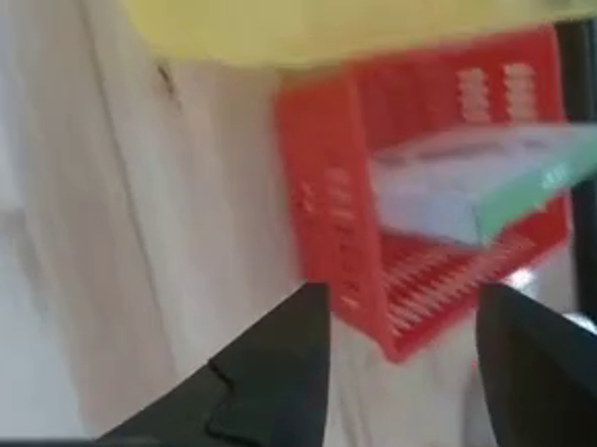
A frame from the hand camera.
How far would I have to move to get from the green-edged packet at pixel 483,179 to pixel 306,13 in a straight line?
Answer:
Straight-line distance, the green-edged packet at pixel 483,179 to pixel 306,13: 104mm.
At which pixel can you see the red basket, and how far away, in millimeters?
Answer:
403,259, 313mm
Give me the depth of pixel 66,206.
Answer:
The distance between the lens and pixel 66,206 is 216mm.
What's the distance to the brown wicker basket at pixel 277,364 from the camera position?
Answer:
This photo doesn't show any brown wicker basket.
